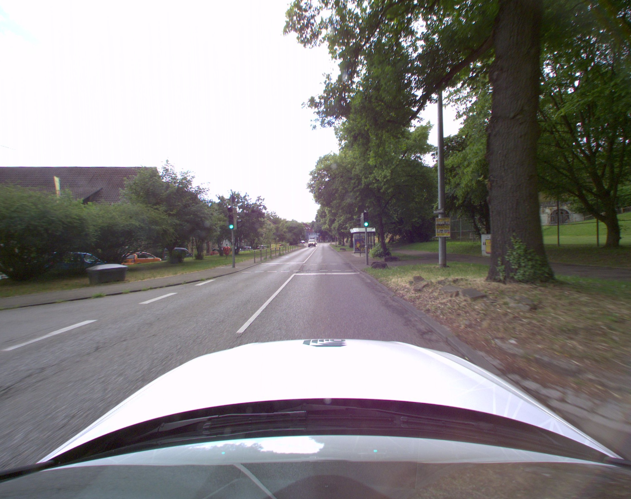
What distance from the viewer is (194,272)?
13998 millimetres

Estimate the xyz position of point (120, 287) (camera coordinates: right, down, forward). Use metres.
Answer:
(-7.14, 1.36, 9.76)

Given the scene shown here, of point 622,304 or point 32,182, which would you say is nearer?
point 622,304

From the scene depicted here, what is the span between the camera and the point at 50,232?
9.66 metres

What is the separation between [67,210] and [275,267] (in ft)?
32.6

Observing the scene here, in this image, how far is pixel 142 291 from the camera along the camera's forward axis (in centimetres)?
925

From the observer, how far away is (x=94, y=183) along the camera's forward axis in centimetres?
3041

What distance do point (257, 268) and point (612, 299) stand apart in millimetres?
14944

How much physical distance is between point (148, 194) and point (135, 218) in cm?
408

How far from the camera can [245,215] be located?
96.6 feet

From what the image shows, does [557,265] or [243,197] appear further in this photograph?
[243,197]

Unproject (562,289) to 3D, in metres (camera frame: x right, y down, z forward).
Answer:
(4.39, 0.70, 4.54)

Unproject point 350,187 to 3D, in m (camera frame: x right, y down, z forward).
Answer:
(2.49, -4.36, 18.27)

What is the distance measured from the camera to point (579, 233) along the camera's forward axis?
35795 mm

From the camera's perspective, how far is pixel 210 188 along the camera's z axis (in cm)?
2004

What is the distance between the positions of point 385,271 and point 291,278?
4.18 meters

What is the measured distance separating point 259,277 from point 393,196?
45.9 feet

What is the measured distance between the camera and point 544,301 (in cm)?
415

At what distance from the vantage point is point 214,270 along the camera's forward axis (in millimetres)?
15449

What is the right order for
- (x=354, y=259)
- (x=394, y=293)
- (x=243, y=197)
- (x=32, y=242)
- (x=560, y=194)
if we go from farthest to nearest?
(x=243, y=197), (x=354, y=259), (x=560, y=194), (x=32, y=242), (x=394, y=293)

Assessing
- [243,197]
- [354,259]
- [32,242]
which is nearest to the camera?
[32,242]

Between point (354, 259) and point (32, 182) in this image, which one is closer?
point (354, 259)

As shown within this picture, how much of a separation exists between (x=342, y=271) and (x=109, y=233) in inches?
451
